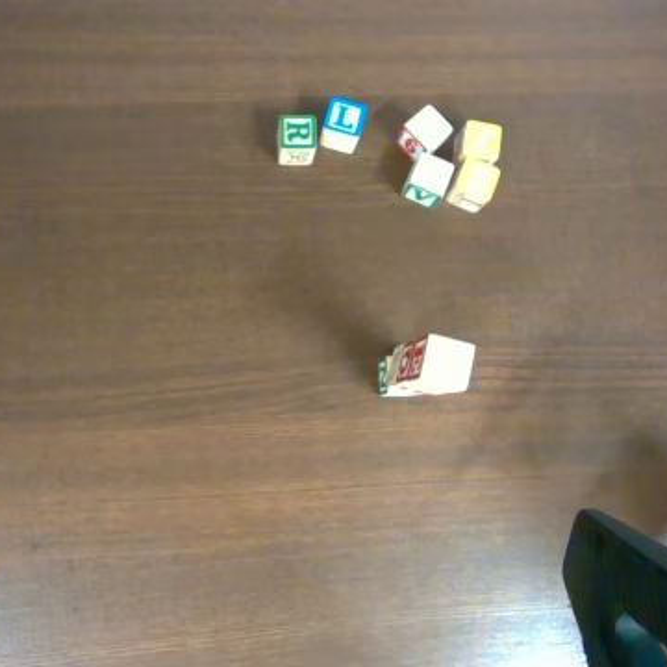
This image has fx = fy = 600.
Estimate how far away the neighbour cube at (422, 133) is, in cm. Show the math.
Actual size ≈ 4.1 cm
Edge pixels: (405, 151), (442, 115)
Size in the image = √((442 − 405)² + (151 − 115)²) = 52 px
Distance from the camera = focal length × actual size / size in the image = 600 × 4.1 / 52 = 47.3 cm
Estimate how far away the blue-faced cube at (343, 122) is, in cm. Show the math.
Actual size ≈ 4.0 cm
Edge pixels: (336, 149), (350, 100)
Size in the image = √((350 − 336)² + (149 − 100)²) = 51 px
Distance from the camera = focal length × actual size / size in the image = 600 × 4.0 / 51 = 47.1 cm
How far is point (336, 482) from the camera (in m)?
0.48
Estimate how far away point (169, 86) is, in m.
0.53
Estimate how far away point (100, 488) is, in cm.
46.5
